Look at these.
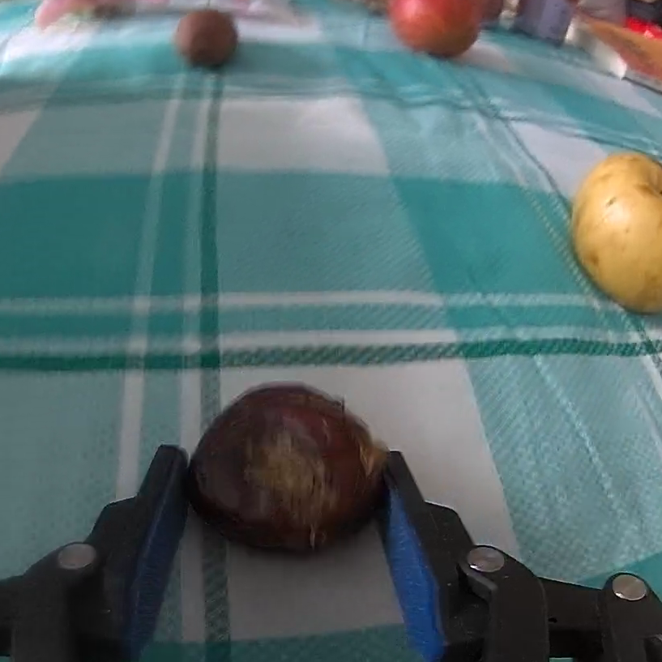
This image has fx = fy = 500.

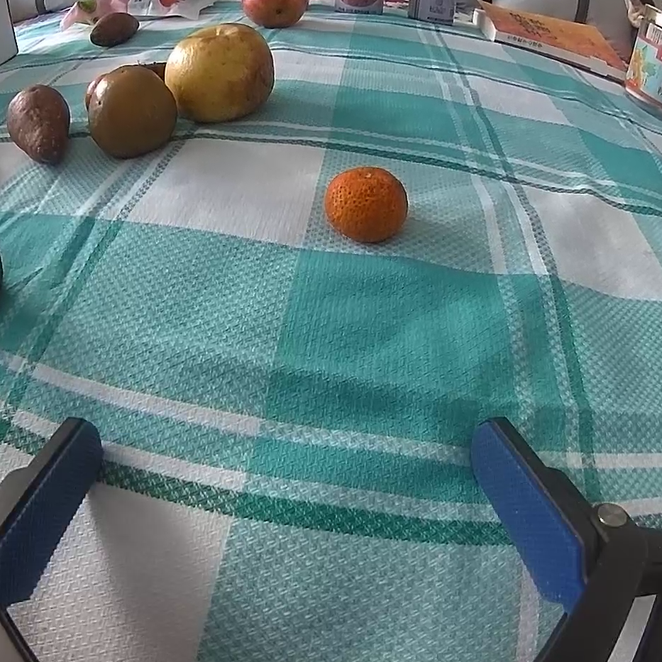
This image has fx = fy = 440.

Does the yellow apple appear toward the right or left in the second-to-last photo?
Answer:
right
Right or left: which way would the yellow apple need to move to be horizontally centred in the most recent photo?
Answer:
right
